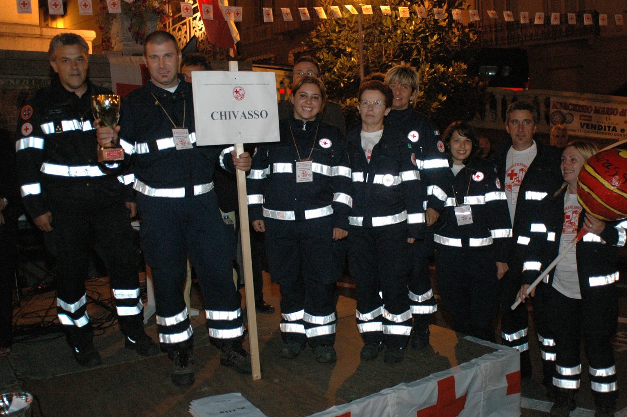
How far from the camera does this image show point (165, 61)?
3.93m

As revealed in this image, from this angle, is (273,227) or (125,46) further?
(125,46)

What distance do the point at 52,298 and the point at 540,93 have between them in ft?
50.9

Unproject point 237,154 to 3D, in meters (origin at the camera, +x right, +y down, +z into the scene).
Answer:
(-0.52, -0.37, 3.87)

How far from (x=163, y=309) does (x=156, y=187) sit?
2.80ft

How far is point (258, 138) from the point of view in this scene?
3953 millimetres

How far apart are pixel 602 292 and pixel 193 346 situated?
123 inches

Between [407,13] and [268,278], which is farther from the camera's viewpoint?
[407,13]

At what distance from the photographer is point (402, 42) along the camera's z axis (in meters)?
11.5

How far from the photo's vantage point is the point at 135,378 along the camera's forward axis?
4.07 metres

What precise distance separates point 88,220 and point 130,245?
385 millimetres

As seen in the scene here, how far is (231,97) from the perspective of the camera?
3823 millimetres

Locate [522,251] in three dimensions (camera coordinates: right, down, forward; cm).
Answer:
(159, 33, 427)

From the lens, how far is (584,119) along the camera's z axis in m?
17.1

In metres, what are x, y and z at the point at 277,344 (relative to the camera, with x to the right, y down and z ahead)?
(-0.29, 1.11, 4.63)

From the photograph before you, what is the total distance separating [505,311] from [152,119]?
3170mm

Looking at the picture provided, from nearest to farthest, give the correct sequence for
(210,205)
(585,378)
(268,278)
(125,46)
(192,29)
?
(210,205) → (585,378) → (268,278) → (125,46) → (192,29)

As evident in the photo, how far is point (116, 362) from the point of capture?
4.41 metres

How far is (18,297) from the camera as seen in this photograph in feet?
20.5

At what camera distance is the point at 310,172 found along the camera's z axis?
424 centimetres

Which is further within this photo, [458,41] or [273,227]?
[458,41]

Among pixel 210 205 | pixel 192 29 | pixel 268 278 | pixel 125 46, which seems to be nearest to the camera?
pixel 210 205

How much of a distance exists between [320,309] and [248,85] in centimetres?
174
